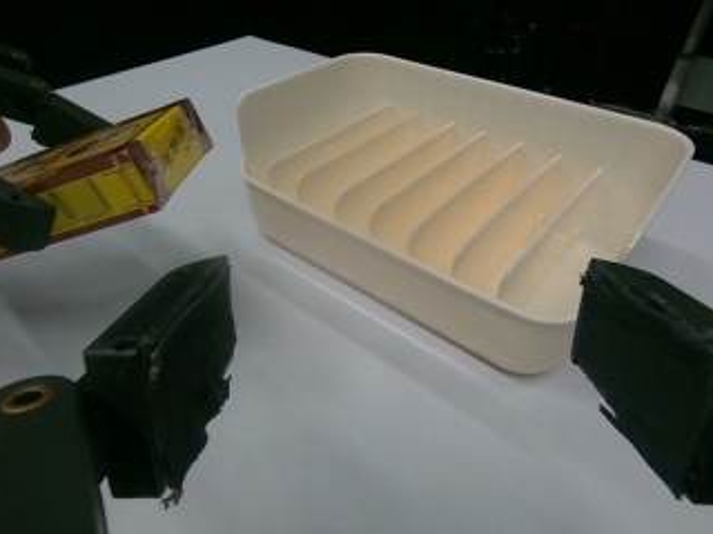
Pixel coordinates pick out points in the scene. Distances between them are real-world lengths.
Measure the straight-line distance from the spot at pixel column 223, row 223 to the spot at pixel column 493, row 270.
19.6 cm
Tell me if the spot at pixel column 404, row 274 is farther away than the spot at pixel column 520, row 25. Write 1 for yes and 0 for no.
0
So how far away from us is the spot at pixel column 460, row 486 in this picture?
20.5 cm
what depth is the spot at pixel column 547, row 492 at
20.3 cm
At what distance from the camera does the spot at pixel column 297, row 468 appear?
21.1 cm
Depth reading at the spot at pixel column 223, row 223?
35.3 cm
